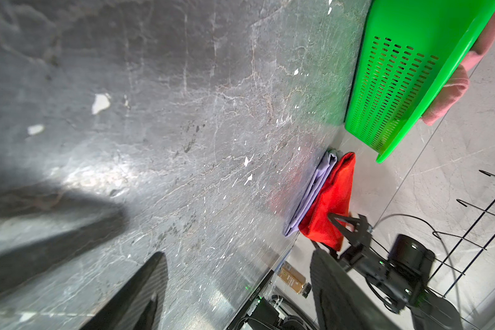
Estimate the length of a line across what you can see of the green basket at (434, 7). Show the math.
Real size ≈ 10.4 cm
Edges: (369, 11), (454, 69)
Size in the image = √((454 − 369)² + (69 − 11)²) = 103 px
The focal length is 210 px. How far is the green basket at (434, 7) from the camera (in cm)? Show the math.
Distance = focal length × real size ÷ size in the image = 210 × 10.4 ÷ 103 = 21.2 cm
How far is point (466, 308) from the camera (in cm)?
52.5
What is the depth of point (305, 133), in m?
0.258
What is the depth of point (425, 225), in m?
0.556
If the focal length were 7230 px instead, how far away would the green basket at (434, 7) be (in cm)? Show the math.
Distance = focal length × real size ÷ size in the image = 7230 × 10.4 ÷ 103 = 730.0 cm
